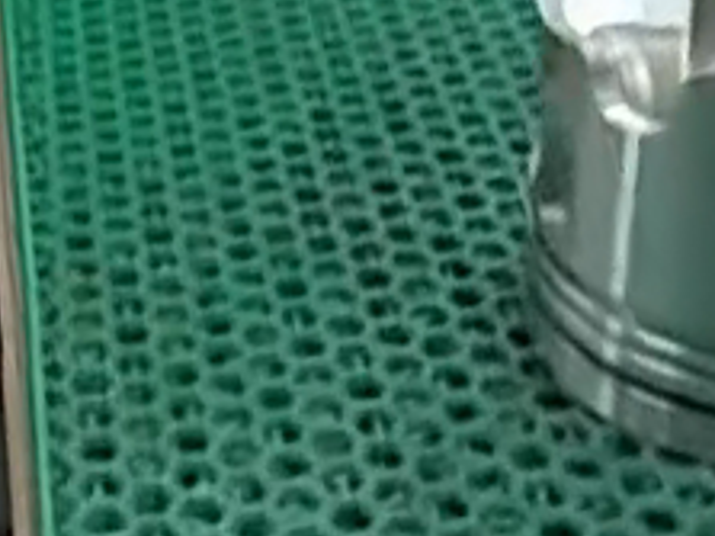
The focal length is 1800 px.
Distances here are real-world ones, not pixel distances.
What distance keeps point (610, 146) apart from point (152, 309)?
124mm

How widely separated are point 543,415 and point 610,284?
3.4 centimetres

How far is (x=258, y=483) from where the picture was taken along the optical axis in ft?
1.291

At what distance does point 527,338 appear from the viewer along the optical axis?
437mm

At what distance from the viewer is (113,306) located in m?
0.447

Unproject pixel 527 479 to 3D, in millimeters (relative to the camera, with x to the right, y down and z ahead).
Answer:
(36, 46, 397)

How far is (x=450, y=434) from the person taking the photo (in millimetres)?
408

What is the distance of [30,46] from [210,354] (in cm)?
17.1

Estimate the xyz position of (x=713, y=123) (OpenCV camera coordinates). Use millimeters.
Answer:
(71, -29, 368)

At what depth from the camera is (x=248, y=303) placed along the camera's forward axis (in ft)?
1.474

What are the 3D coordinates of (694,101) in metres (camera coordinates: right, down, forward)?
(0.067, -0.033, 0.364)

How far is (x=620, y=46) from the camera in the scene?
383 millimetres

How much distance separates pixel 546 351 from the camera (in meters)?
0.432

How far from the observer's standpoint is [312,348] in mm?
434

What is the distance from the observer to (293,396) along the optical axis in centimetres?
42.0
